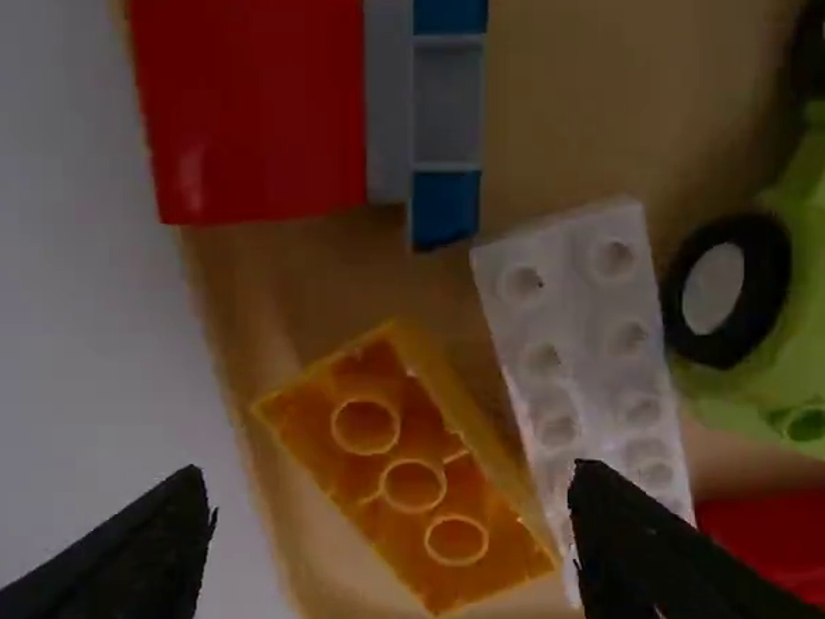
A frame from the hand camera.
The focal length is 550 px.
Which side should I shove the white studded brick @ (587, 340) from, left or right, so it slides out of the frame across the closer side edge?
left

If I poke the right side of the white studded brick @ (587, 340), as seen in the image, does it move closer to the orange-yellow brick @ (392, 477)?
yes

